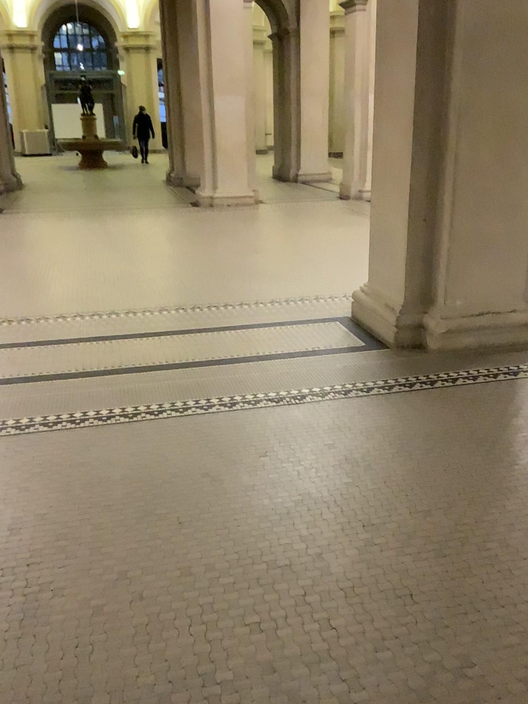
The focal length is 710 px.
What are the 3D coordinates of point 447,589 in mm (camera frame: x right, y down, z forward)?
(558, 719, 2123)

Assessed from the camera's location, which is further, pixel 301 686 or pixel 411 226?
pixel 411 226

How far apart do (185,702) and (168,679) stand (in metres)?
0.09

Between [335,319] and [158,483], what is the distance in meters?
2.44

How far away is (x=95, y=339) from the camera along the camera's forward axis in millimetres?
4582

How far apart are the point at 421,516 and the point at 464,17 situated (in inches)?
111

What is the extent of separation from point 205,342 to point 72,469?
174 cm

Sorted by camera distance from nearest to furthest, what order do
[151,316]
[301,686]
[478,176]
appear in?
1. [301,686]
2. [478,176]
3. [151,316]

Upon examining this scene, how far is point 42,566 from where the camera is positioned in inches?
89.8

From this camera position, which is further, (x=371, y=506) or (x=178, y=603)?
(x=371, y=506)

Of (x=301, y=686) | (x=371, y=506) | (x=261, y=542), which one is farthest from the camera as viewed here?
(x=371, y=506)

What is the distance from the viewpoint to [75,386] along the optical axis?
12.6 ft

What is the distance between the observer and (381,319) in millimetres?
4526

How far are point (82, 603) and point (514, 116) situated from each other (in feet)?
11.3

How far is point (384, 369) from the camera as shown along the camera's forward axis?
4.01m

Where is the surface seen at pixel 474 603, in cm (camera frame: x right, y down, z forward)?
(62, 74, 206)

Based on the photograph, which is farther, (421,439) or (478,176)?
(478,176)

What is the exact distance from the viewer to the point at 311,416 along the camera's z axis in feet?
11.2

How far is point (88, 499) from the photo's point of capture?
2682 millimetres

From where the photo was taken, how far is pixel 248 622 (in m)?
2.00

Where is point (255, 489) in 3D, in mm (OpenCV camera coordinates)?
(-34, 533, 2735)

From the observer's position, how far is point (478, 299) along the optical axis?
4.36 m

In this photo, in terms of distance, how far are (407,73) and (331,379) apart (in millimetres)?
1855
